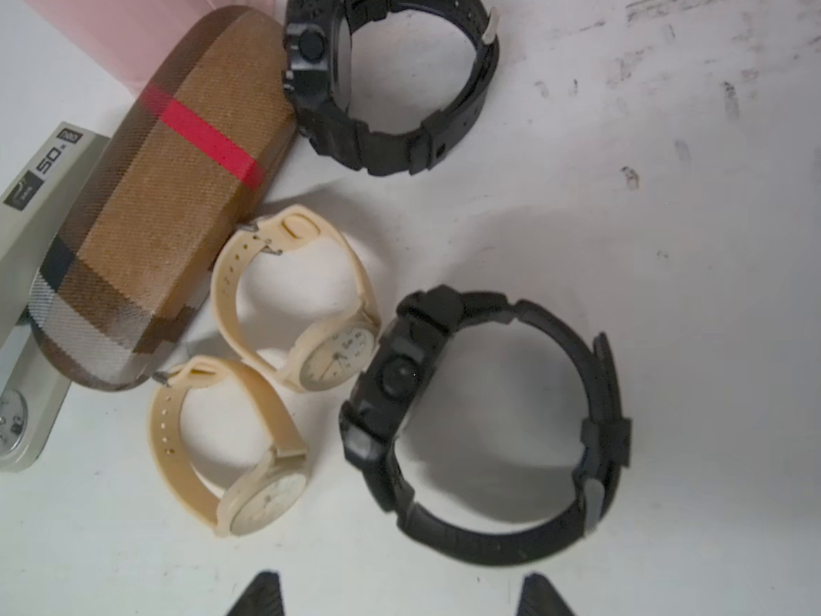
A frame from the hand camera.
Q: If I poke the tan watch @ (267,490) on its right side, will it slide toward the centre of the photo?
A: no
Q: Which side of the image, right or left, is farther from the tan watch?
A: right
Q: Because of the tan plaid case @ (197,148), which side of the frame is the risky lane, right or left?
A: left
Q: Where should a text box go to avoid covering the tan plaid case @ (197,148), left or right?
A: right
